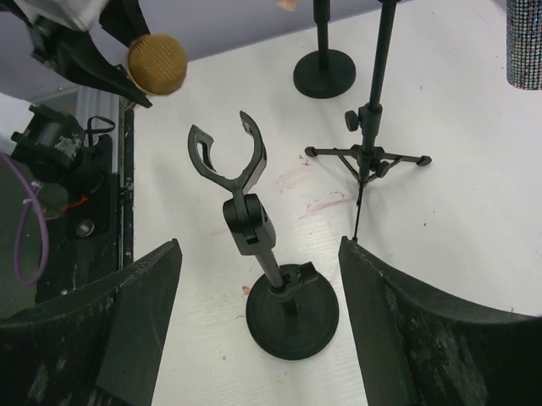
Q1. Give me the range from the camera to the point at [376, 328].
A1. About 99 mm

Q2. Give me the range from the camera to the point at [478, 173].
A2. About 463 mm

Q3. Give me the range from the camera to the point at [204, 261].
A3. About 469 mm

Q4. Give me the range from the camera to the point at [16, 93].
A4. About 708 mm

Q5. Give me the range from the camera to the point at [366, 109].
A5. About 341 mm

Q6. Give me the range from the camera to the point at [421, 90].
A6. About 547 mm

